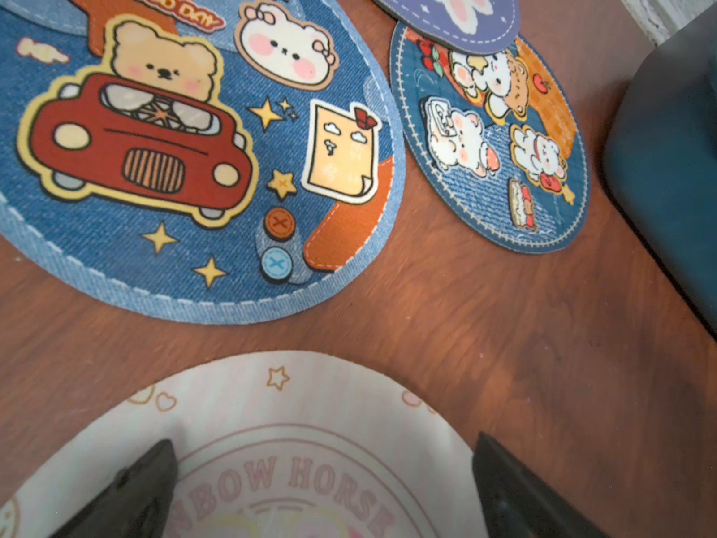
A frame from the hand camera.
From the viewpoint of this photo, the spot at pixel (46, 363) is 78 mm away.
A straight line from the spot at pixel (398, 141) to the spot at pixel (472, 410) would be 128 mm long.
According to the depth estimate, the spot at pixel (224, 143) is 116 mm from the camera.
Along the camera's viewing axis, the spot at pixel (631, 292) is 234 mm out.
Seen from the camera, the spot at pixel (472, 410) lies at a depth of 146 mm.
